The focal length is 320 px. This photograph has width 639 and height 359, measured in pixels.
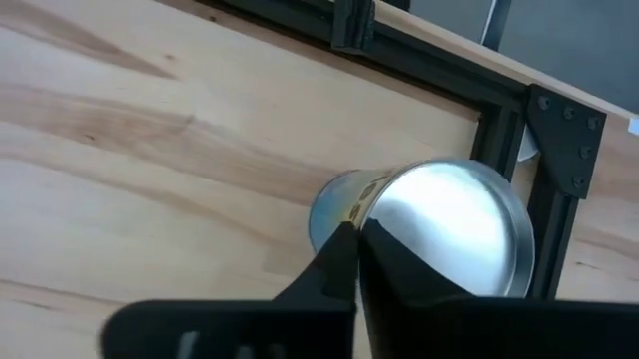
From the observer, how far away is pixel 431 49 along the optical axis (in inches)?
7.51

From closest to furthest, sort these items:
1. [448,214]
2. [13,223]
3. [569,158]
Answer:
1. [448,214]
2. [13,223]
3. [569,158]

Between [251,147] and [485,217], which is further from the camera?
[251,147]

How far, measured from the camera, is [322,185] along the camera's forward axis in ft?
0.648

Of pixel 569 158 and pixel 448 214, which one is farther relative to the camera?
pixel 569 158

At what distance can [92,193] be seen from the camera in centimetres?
17.3

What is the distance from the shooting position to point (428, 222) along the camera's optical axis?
0.426 ft

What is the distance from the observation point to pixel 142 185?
178 millimetres

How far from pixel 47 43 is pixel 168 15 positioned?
0.063m

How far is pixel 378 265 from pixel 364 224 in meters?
0.026

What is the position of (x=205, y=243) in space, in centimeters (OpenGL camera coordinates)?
(-7.0, -3.7, -18.5)

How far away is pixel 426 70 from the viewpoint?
0.198 metres

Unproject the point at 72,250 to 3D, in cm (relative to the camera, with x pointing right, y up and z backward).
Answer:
(-13.7, -3.8, -17.1)

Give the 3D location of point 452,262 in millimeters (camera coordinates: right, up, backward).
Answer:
(51, -34, -131)

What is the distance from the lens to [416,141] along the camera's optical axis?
20.9 cm

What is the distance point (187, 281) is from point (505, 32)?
26.4 centimetres

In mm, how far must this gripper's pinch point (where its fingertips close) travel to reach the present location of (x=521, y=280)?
79

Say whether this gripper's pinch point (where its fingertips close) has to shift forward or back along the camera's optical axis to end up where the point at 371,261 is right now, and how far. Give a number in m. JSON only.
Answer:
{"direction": "back", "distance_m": 0.030}

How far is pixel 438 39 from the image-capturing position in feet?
0.676

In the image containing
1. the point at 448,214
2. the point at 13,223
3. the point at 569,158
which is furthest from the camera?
the point at 569,158

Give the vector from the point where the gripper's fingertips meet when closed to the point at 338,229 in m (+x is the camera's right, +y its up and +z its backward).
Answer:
(-0.007, 0.004, 0.015)

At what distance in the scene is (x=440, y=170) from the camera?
0.131m

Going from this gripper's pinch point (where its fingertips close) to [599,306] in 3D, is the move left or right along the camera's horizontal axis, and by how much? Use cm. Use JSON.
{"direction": "right", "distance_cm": 1.9}

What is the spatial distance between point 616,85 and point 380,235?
271 mm

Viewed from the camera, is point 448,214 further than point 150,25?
No

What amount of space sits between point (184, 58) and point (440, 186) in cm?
15.4

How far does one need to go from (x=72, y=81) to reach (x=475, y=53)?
239 millimetres
